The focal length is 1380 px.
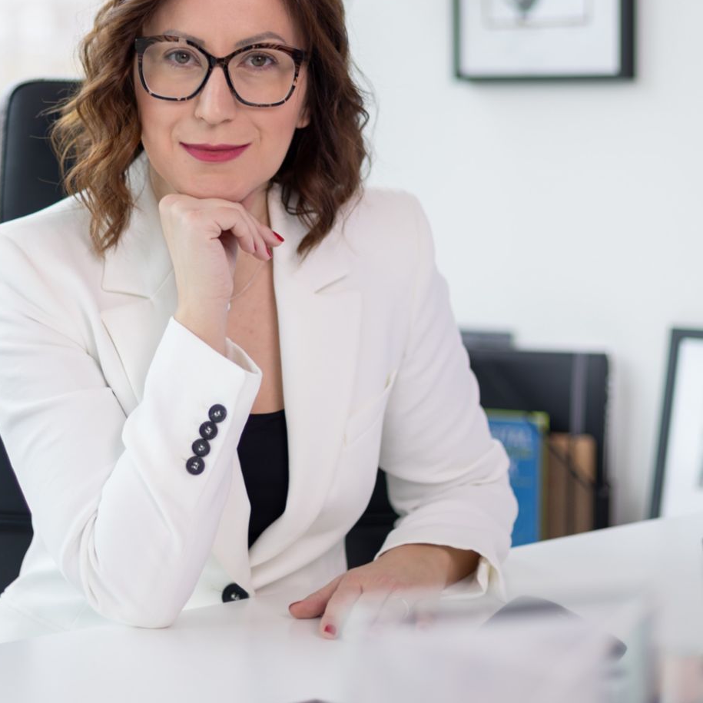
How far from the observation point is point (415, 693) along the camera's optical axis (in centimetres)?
54

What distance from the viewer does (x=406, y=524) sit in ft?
5.09

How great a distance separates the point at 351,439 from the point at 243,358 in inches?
8.6

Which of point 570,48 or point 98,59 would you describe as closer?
point 98,59

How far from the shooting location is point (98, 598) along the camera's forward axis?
51.8 inches

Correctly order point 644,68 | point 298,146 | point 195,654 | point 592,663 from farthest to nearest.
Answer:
point 644,68 > point 298,146 > point 195,654 > point 592,663

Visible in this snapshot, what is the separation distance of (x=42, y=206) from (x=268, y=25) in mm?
372

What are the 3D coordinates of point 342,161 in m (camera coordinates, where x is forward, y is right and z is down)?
(1.72, -0.01, -0.24)

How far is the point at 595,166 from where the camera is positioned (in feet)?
8.39

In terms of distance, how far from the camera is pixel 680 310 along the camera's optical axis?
2521 millimetres

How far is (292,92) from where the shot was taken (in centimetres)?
158

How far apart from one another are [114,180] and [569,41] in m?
1.21

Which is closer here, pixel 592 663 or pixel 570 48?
pixel 592 663

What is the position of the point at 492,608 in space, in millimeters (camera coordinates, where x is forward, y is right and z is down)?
(923, 92, 168)

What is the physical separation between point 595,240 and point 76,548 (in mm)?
1484

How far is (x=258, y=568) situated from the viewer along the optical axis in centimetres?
150

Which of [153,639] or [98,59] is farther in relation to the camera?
[98,59]

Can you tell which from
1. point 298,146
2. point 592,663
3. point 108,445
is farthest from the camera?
point 298,146

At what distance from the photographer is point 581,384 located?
2512 mm

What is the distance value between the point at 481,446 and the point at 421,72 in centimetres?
123

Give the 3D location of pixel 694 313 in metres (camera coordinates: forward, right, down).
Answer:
(2.51, 0.61, -0.07)

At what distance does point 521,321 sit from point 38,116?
4.11 feet

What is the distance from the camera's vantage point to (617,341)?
2.58m
